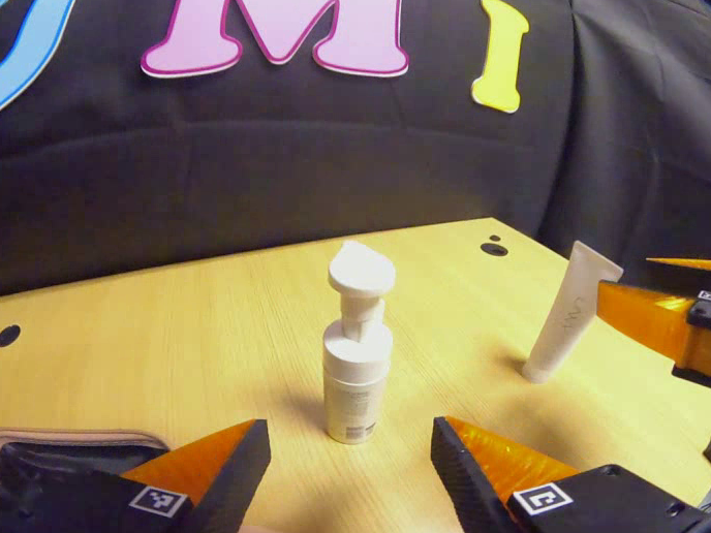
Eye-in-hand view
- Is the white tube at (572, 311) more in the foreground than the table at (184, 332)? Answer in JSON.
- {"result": true}
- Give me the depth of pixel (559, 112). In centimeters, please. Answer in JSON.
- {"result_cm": 61.0}
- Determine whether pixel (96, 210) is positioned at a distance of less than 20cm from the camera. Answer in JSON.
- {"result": false}
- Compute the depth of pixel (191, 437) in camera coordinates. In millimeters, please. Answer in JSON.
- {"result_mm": 240}
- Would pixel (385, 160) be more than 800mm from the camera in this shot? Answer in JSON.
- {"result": false}
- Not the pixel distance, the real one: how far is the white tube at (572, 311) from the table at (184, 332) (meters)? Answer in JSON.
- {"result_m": 0.430}
